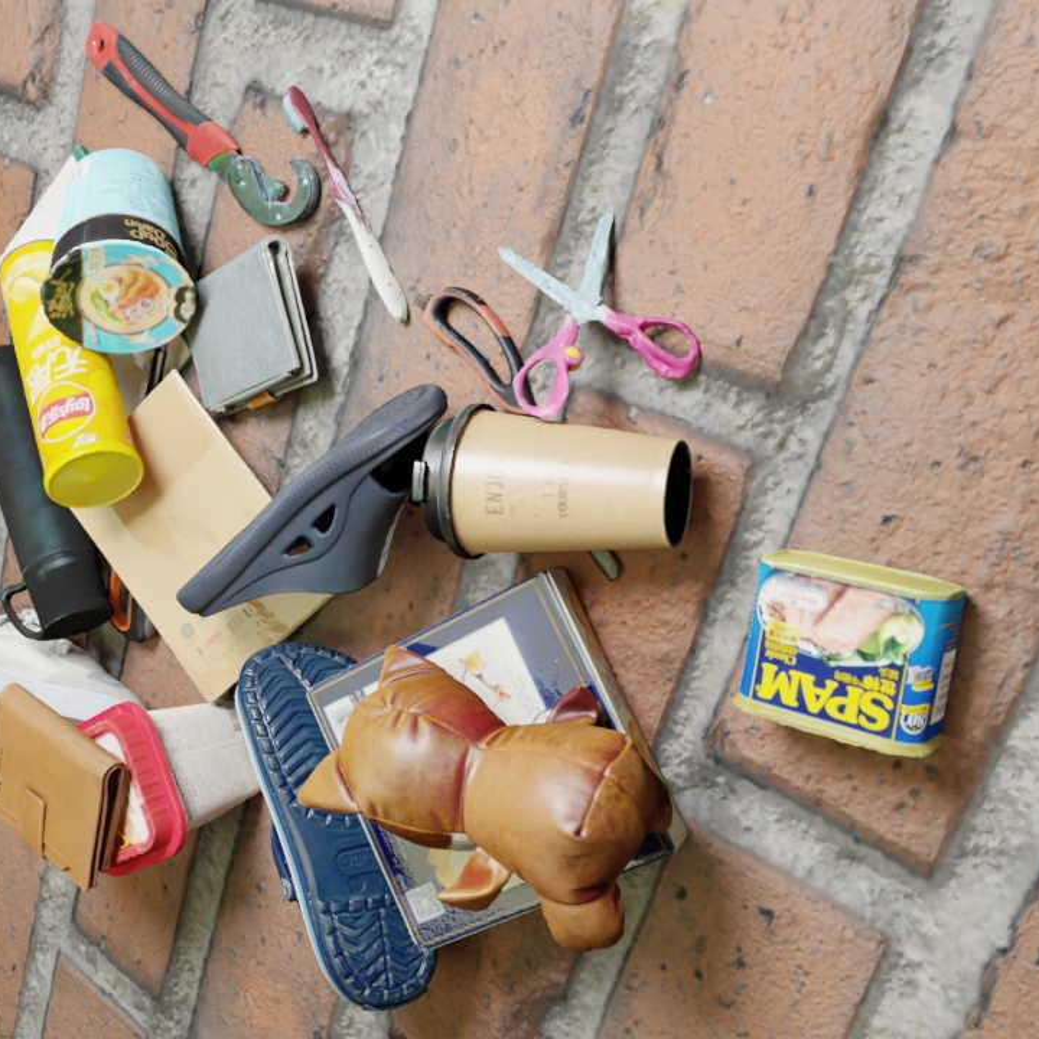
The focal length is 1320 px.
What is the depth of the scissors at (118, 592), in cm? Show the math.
Opposite edges: (140, 374), (142, 643)
Actual span across the line of sight ≈ 21.1 cm
Apparent span = √((142 - 140)² + (643 - 374)²) = 269 px
Depth = focal length × actual span / apparent span = 1320 × 21.1 / 269 = 103.5 cm
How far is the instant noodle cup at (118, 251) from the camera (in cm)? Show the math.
Opposite edges: (118, 148), (118, 354)
Actual span across the line of sight ≈ 15.1 cm
Apparent span = 354 - 148 = 206 px
Depth = focal length × actual span / apparent span = 1320 × 15.1 / 206 = 96.8 cm
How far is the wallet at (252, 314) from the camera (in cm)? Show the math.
Opposite edges: (229, 260), (265, 404)
Actual span across the line of sight ≈ 10.5 cm
Apparent span = √((265 - 229)² + (404 - 260)²) = 148 px
Depth = focal length × actual span / apparent span = 1320 × 10.5 / 148 = 93.6 cm
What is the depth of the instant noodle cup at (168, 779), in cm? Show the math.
Opposite edges: (119, 703), (149, 865)
Actual span across the line of sight ≈ 12.5 cm
Apparent span = √((149 - 119)² + (865 - 703)²) = 165 px
Depth = focal length × actual span / apparent span = 1320 × 12.5 / 165 = 100.0 cm
